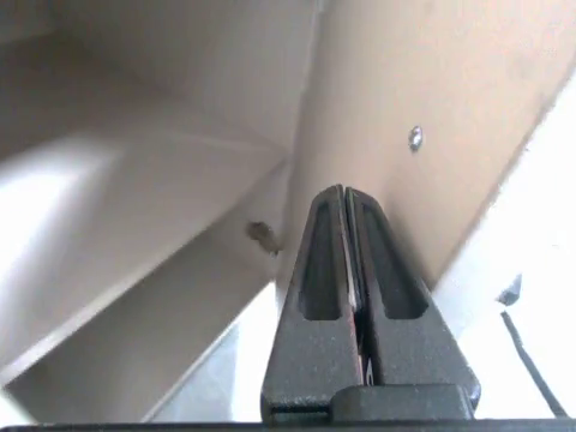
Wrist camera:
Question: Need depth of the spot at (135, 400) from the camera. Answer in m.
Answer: The camera is 0.512 meters from the spot at (135, 400).

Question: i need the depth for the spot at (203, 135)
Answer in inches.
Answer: 19.9 inches from the camera.

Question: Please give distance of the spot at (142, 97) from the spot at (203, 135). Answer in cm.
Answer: Close to 11.3 centimeters.

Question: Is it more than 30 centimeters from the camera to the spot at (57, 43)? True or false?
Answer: true

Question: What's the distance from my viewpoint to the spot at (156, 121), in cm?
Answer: It's roughly 51.0 centimeters from the lens.

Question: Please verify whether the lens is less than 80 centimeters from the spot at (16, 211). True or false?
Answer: true

